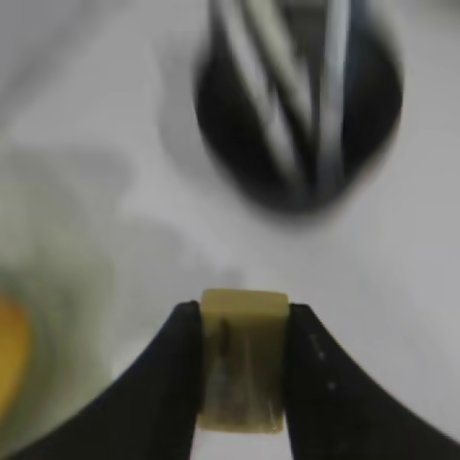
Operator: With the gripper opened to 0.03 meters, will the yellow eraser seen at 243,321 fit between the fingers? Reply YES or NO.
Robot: YES
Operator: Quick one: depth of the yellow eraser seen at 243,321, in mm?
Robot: Its depth is about 107 millimeters.
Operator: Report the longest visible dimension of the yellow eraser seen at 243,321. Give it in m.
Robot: It's about 0.034 meters long.
